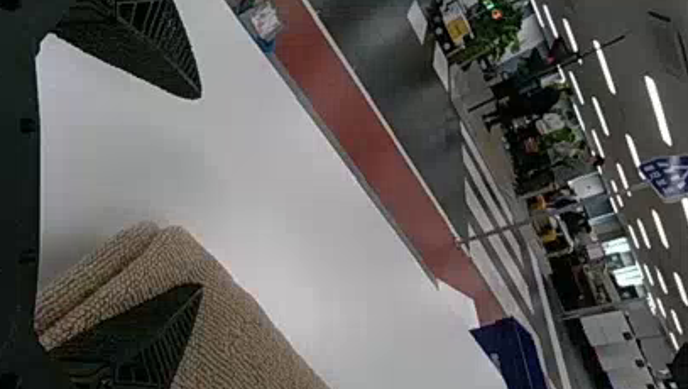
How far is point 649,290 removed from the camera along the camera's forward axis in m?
7.289

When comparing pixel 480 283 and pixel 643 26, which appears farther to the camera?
pixel 643 26

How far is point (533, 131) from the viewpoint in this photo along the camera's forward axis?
757.4cm

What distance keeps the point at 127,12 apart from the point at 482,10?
361.86 inches

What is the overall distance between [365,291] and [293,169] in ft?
0.450

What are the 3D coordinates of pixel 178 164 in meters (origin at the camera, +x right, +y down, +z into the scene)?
(-0.106, -0.019, 0.235)

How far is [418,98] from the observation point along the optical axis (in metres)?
4.417

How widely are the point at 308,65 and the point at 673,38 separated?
438.1cm

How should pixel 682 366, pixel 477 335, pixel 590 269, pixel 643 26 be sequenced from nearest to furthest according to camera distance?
pixel 477 335
pixel 682 366
pixel 643 26
pixel 590 269

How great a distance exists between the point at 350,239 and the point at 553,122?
27.701 feet

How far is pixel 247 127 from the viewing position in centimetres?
30.6

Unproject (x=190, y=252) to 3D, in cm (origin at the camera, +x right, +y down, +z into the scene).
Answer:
(-8.0, 3.0, 19.1)

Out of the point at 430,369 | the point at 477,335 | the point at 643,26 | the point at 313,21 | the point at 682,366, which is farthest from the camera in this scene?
the point at 643,26

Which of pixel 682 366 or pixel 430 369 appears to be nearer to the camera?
pixel 430 369

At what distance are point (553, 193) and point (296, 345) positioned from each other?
8351 millimetres

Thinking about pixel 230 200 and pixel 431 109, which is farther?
pixel 431 109

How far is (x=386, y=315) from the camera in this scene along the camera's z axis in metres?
0.373

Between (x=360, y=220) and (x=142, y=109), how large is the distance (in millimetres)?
242

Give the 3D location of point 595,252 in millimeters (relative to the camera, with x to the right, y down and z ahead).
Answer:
(5099, 1181, 7321)

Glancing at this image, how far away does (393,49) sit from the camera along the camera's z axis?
4.300m

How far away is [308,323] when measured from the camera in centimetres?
27.8

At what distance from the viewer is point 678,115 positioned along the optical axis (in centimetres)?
481.7

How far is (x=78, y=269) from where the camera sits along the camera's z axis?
160mm
